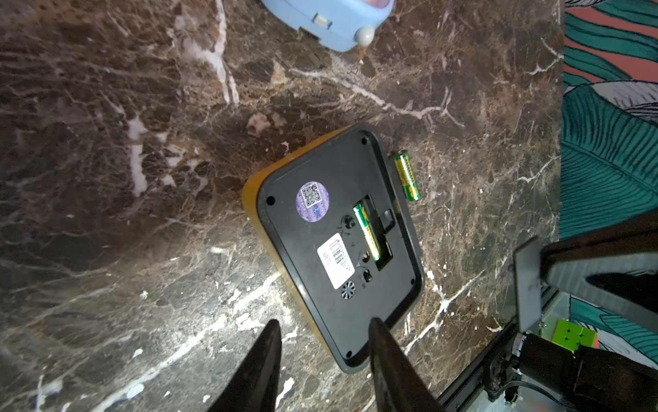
Query: How far do you have to raise or lower the gripper, in its own frame, to point straight at the blue alarm clock? A rough figure will do. Write numbers in words.
Result: Up twelve centimetres.
Query: What's the approach-axis offset to the blue alarm clock from the fingertips? A rough figure will do. Write numbers in words.
Result: Eleven centimetres.
Query: The blue alarm clock is on the left or the right of the end effector?
Result: Right.
